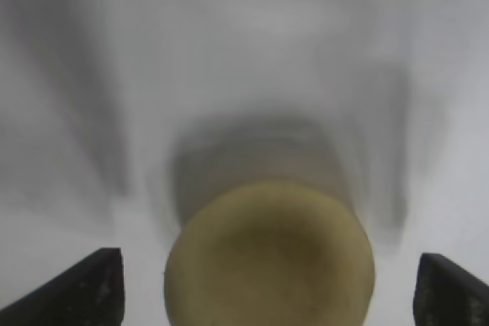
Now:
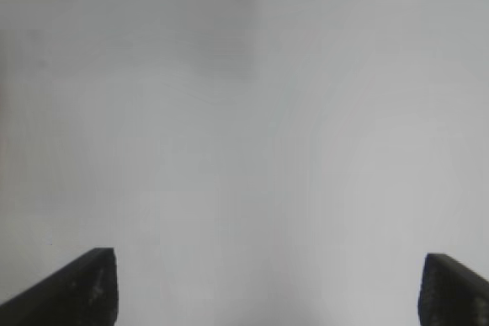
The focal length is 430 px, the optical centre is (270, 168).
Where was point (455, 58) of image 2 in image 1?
out of view
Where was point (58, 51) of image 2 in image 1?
[47, 105]
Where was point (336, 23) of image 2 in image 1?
out of view
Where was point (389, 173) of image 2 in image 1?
out of view
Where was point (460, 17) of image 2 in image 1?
out of view
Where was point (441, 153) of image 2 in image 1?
out of view
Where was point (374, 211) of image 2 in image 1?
out of view
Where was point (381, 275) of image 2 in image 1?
out of view
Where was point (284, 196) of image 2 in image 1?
out of view
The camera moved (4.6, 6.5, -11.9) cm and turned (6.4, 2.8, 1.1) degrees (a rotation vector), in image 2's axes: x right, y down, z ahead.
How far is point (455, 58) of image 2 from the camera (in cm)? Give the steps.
In image 1: out of view, so can't triangulate
Depth ≈ 26.5 cm
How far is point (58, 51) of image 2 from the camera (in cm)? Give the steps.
In image 1: (47, 105)
Lens distortion: small
Without the rotation = (47, 105) rotated by (-6.4, -2.8, -1.1) degrees = (21, 157)
Disparity in y = 157 − 51 = 106 px
Pixels from centre = 157 − 168 = -11 px
Depth = (focal length × move down − pixels from centre × move ahead) ÷ disparity = (430 × 6.5 − (-11) × (-11.9)) ÷ 106 = (2795 − 130.9) ÷ 106 = 2664.1 ÷ 106 = 25.1 cm
